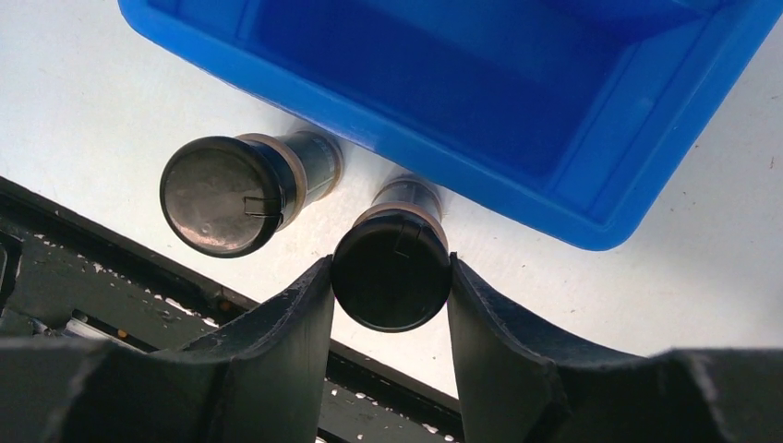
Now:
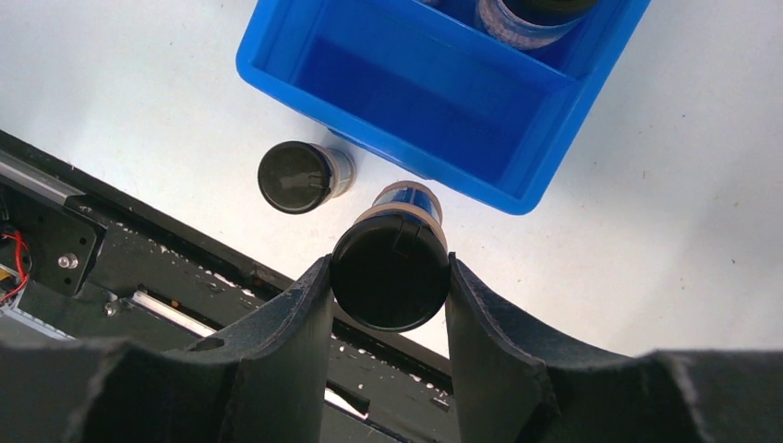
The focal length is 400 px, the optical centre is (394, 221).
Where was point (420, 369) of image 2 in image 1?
[436, 413]
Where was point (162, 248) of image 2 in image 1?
[97, 267]
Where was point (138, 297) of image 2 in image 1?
[74, 327]
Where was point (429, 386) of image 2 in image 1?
[448, 438]
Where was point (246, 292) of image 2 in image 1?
[207, 321]
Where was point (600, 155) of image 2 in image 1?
[705, 135]
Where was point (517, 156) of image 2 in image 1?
[582, 140]
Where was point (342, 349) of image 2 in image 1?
[334, 393]
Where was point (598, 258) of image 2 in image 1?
[688, 282]
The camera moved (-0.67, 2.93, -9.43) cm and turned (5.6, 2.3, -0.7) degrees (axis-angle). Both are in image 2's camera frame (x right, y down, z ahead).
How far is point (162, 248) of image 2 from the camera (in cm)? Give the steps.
Same point in image 1: (97, 267)
Lens distortion: small
Without the rotation = (97, 267) rotated by (-5.6, -2.3, 0.7) degrees = (65, 305)
Disparity in x = 65 − 162 = -97 px
Pixels from centre = 65 − 394 = -329 px
Depth = (focal length × move right − pixels from centre × move ahead) ÷ disparity = (400 × (-0.67) − (-329) × (-9.43)) ÷ (-97) = (-268 − 3102.47) ÷ (-97) = -3370.47 ÷ (-97) = 34.7 cm
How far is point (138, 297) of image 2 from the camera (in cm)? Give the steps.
Same point in image 1: (74, 327)
Lens distortion: small
Without the rotation = (74, 327) rotated by (-5.6, -2.3, 0.7) degrees = (34, 370)
Disparity in x = 34 − 138 = -104 px
Pixels from centre = 34 − 394 = -360 px
Depth = (focal length × move right − pixels from centre × move ahead) ÷ disparity = (400 × (-0.67) − (-360) × (-9.43)) ÷ (-104) = (-268 − 3394.8) ÷ (-104) = -3662.8 ÷ (-104) = 35.2 cm
